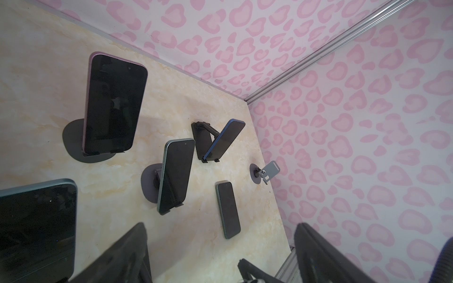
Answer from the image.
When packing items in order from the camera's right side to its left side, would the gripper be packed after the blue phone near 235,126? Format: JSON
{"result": "yes"}
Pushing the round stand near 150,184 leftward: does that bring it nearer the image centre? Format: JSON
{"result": "no"}
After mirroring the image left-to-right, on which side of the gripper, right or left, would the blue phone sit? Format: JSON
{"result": "left"}
